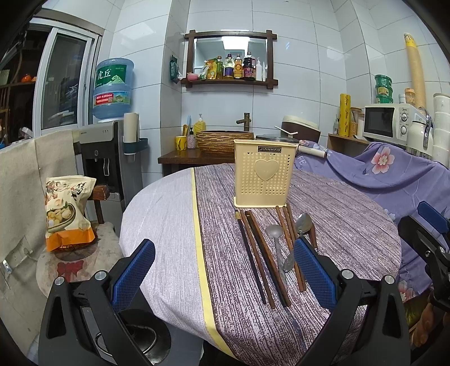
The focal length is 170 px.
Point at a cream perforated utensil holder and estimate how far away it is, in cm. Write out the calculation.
Pixel: (263, 172)
Opposite edges: (234, 173), (291, 174)
Apparent span = sqrt((291 - 234)^2 + (174 - 173)^2) = 57 px
True span: about 13.4 cm
Depth = focal length * true span / apparent span = 170 * 13.4 / 57 = 40.0 cm
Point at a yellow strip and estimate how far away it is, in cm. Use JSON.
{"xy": [208, 315], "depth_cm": 15.7}
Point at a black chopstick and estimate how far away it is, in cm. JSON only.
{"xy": [239, 221], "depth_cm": 34.6}
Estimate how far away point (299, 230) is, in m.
0.313
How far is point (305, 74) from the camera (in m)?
1.113
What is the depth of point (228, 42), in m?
1.075
